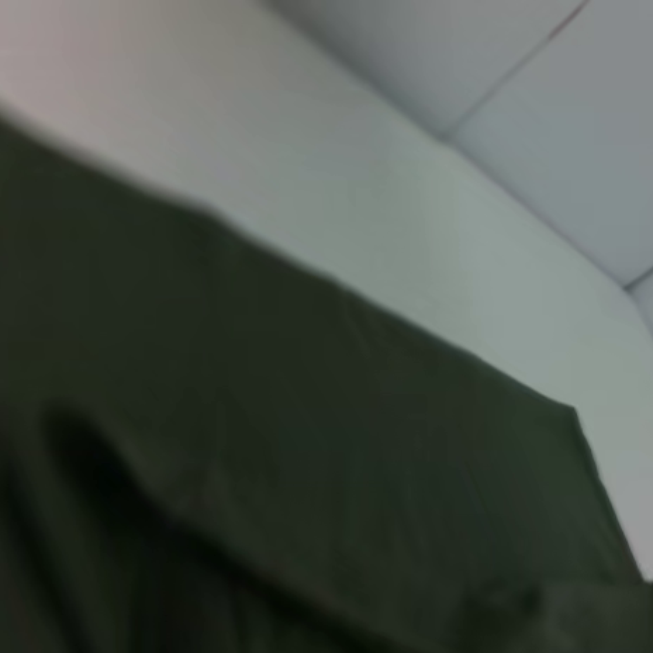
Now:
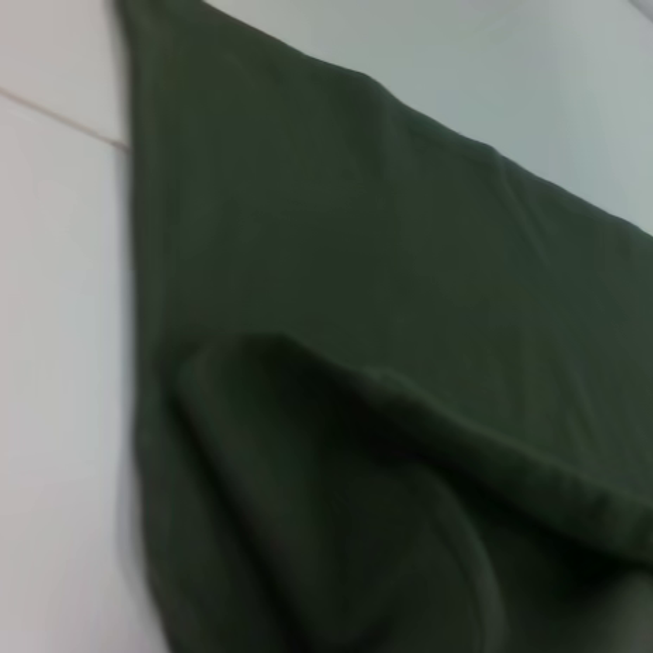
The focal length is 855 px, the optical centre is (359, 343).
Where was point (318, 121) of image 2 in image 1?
[149, 258]
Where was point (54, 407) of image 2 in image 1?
out of view
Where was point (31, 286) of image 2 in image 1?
out of view
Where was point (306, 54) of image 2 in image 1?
[148, 194]
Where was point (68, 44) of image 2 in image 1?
out of view
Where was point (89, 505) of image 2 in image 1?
out of view
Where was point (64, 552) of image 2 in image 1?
out of view
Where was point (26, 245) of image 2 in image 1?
out of view
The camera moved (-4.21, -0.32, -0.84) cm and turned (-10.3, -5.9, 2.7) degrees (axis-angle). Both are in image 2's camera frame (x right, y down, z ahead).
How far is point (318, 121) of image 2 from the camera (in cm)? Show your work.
In image 1: (149, 258)
Lens distortion: small
Corrected for the turn = (149, 258) rotated by (10.3, 5.9, -2.7) degrees = (228, 110)
Shift in x = 228 - 318 = -90 px
Pixels from centre = 228 - 359 = -131 px
Depth = (focal length * move right - pixels from centre * move ahead) / shift = (855 * (-4.21) - (-131) * (-0.84)) / (-90) = (-3599.55 - 110.04) / (-90) = -3709.59 / (-90) = 41.2 cm
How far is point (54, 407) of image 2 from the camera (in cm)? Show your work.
In image 1: out of view, so can't triangulate
Depth ≈ 24.7 cm
